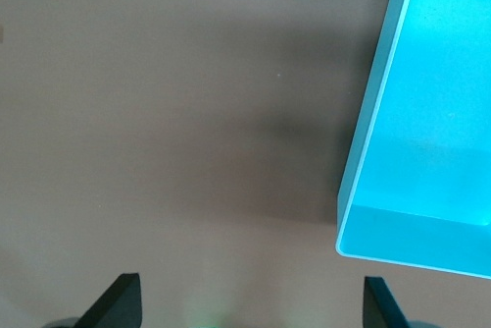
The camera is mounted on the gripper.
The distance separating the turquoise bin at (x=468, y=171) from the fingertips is 16.7 inches.
